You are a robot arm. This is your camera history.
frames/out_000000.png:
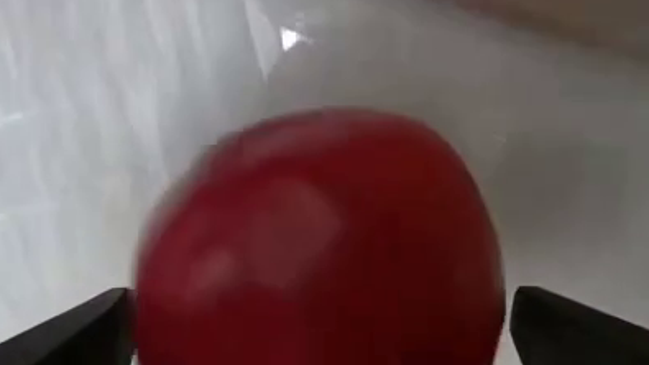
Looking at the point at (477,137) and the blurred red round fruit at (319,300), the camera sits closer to the blurred red round fruit at (319,300).
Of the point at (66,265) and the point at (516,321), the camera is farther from the point at (66,265).
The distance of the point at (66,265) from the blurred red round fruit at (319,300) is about 10.3 centimeters.
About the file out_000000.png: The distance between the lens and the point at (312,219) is 8.6 centimeters.
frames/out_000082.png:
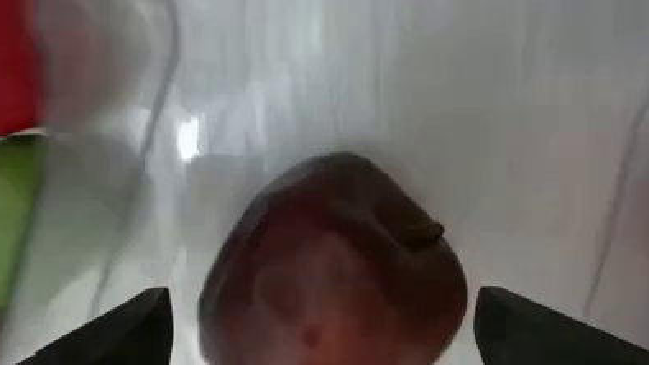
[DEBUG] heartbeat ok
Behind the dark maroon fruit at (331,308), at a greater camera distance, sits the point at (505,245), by 6.7 centimeters.
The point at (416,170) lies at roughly 19.0 centimeters from the camera.
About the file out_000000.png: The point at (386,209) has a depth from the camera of 8.9 centimeters.
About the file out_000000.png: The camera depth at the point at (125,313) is 9.5 centimeters.
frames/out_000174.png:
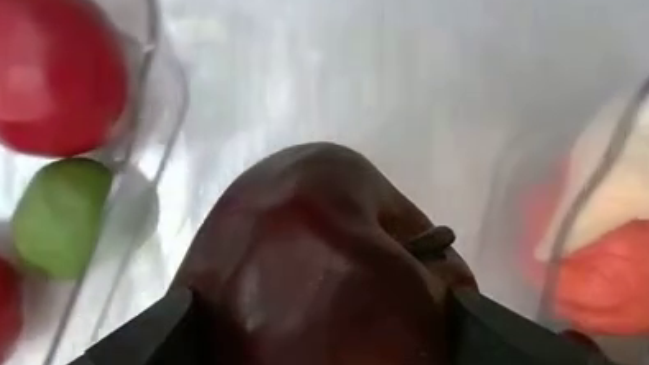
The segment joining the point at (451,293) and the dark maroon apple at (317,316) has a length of 3.0 centimeters.
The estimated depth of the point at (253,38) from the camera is 25.7 centimeters.
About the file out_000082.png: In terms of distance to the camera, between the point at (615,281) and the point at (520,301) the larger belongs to the point at (615,281).
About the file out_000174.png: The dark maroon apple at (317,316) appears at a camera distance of 8.8 centimeters.
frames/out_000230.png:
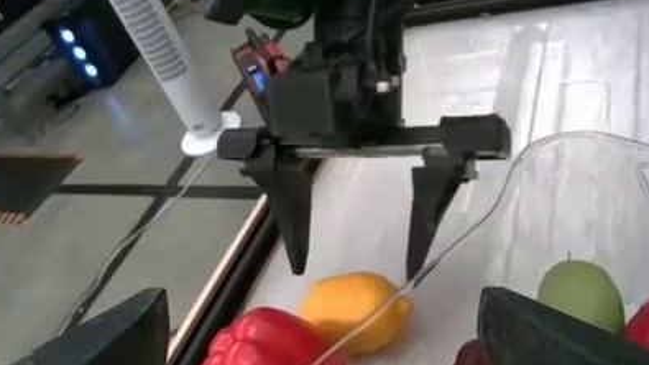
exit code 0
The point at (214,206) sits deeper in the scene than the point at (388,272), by 160.7 centimeters.
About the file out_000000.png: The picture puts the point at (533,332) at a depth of 10.0 centimeters.
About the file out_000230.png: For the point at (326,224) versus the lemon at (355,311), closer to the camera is the lemon at (355,311).
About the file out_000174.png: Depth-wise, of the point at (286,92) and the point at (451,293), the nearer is the point at (451,293).
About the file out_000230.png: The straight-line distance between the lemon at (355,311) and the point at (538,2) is 46.3 centimeters.
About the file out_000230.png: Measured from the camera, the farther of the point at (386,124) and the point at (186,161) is the point at (186,161).
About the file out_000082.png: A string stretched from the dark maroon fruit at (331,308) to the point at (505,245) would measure 9.2 centimeters.
